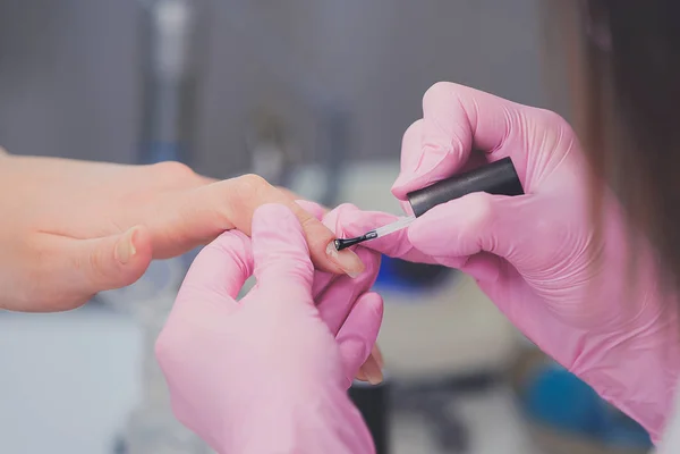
The spot at column 177, row 230 has a depth from the camera of 37.1 cm.
As far as I can tell, the nail polish brush is 34.0 cm from the camera.
The distance from the camera to the spot at column 678, row 117 is 30.6 cm.
The z-distance from the camera to the spot at column 568, row 309 is 36.4 cm.
Looking through the camera, the spot at column 483, row 200 is about 32.9 cm away.
